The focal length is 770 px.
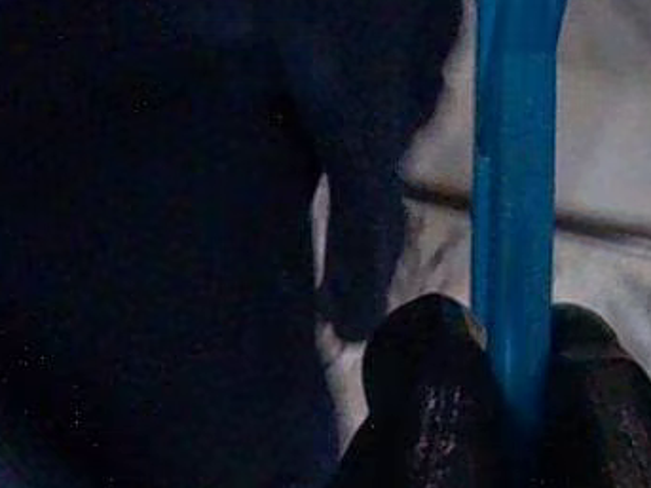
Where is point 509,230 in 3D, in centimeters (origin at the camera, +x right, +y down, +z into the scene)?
(1.8, -0.1, 7.5)

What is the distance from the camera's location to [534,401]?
2.88 inches

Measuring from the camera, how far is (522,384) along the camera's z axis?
7.3cm

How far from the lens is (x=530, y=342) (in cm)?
7.4

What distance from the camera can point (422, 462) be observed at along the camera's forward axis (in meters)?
0.06

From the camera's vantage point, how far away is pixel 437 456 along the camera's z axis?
0.205 feet

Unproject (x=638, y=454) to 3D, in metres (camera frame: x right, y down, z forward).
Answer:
(0.026, 0.017, 0.060)

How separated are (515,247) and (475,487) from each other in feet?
0.08

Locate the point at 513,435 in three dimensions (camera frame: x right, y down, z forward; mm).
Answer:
(18, 19, 73)

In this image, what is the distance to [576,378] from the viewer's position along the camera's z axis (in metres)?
0.07

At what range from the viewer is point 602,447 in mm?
61

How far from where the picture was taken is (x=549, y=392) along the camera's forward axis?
7.3cm

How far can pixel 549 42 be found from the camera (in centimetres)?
7.5
